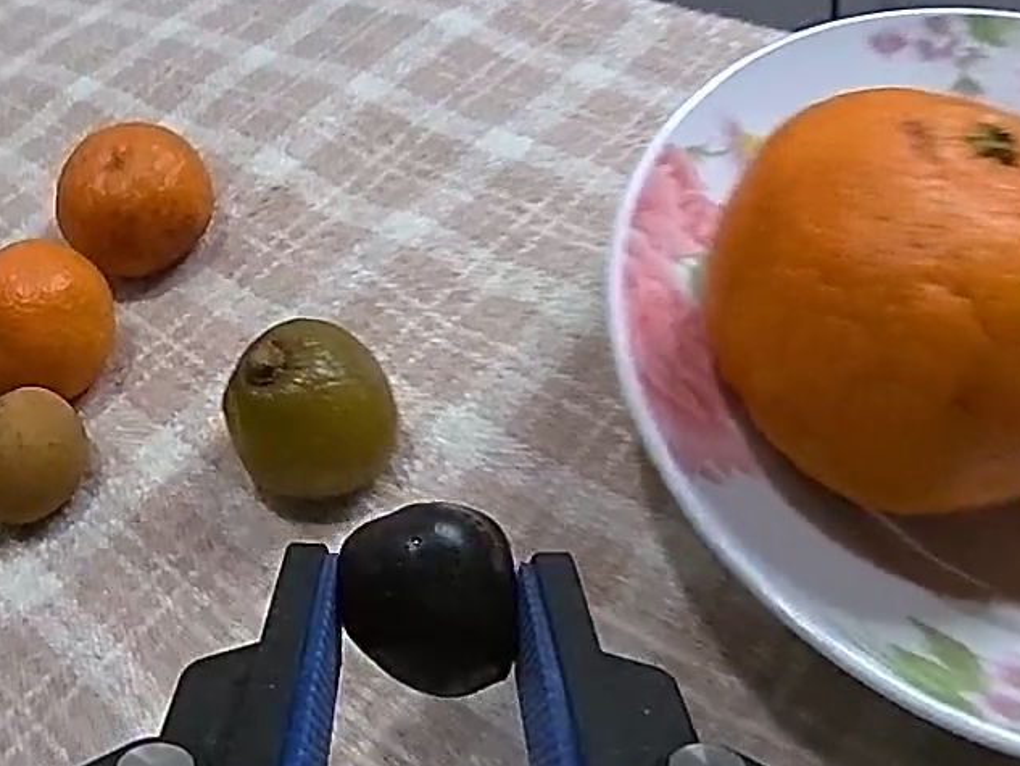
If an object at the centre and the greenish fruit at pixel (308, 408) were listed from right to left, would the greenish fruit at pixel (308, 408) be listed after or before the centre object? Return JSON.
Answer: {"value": "after"}
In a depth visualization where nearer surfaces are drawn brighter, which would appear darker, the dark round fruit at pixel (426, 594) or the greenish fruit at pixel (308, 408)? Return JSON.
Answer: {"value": "the greenish fruit"}
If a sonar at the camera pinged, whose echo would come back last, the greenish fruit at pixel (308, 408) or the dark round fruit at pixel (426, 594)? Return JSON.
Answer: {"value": "the greenish fruit"}
